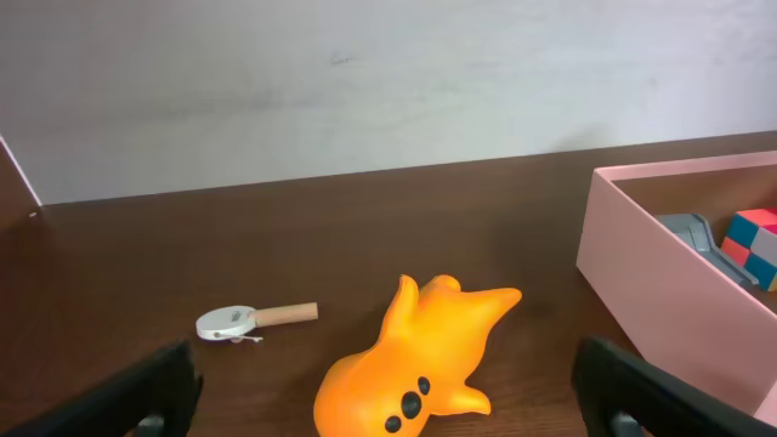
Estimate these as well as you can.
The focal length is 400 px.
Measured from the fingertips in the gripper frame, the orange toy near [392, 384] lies 0.2 centimetres to the right, 10.2 centimetres down and 8.2 centimetres forward.
